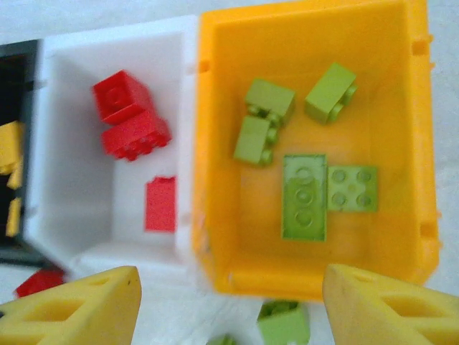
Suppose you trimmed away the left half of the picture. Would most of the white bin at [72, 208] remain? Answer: no
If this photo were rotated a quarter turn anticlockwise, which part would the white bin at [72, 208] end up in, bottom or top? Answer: bottom
